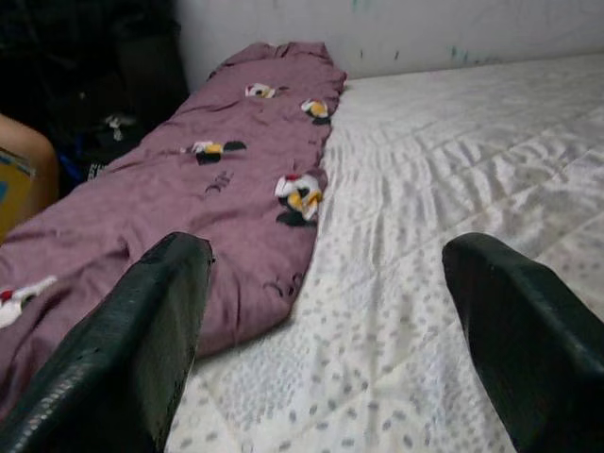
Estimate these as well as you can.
**Question:** Which one is closer up, pixel (420, 194) or pixel (394, 394)?
**Answer:** pixel (394, 394)

**Question:** Which one is closer up, pixel (349, 130) or pixel (381, 438)?
**Answer:** pixel (381, 438)

**Question:** Which one is closer up, pixel (530, 84) or pixel (38, 365)?
**Answer:** pixel (38, 365)

**Question:** How long would a straight line from pixel (502, 118) to pixel (381, 438) be? I need it in mm. No need to be exact.
**Answer:** 743 millimeters

**Question:** Tell me how far into the scene pixel (502, 118) sits, measured from the camera. I need it in mm. No need to be exact.
**Answer:** 797 millimeters

**Question:** Between pixel (394, 394) and pixel (349, 130), how far is it? I need it in mm. No need to be exact.
**Answer:** 668 millimeters

